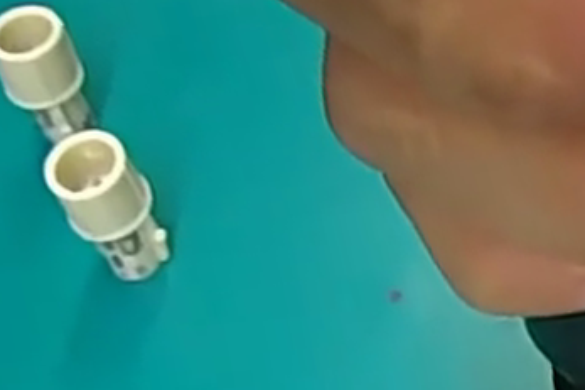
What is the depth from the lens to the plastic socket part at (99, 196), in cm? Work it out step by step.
Edges: (62, 139), (155, 274)
Physical span across the view ≈ 4.0 cm
Span in the image = √((155 - 62)² + (274 - 139)²) = 164 px
Focal length ≈ 1280 px
Distance from the camera = focal length × physical span / span in the image = 1280 × 4.0 / 164 = 31.2 cm
